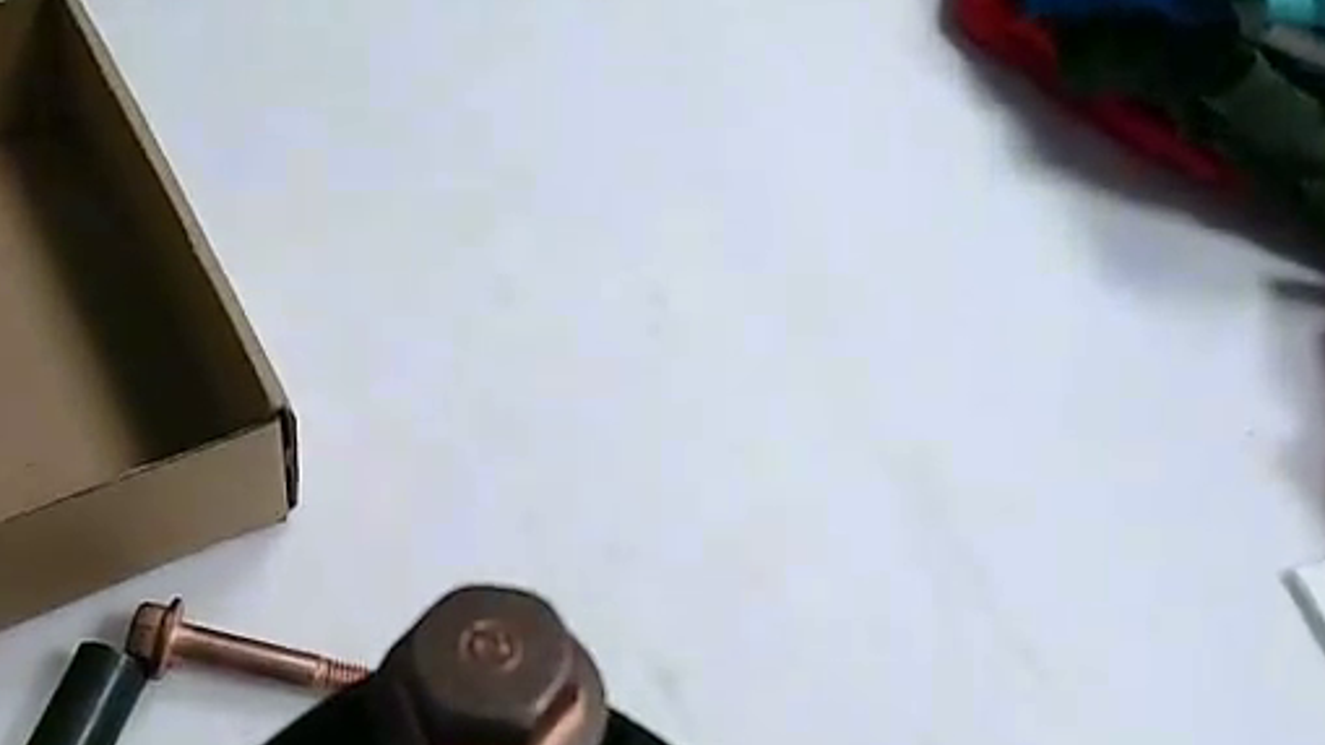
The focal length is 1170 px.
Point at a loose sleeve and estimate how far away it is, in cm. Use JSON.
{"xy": [81, 720], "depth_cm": 27.3}
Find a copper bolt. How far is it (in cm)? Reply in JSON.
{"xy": [490, 681], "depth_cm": 10.7}
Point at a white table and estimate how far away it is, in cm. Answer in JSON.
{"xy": [795, 316], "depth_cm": 38.5}
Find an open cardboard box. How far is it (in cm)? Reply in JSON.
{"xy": [16, 550], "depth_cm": 26.5}
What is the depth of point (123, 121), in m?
0.309
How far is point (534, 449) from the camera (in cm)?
34.5
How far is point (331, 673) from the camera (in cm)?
30.0
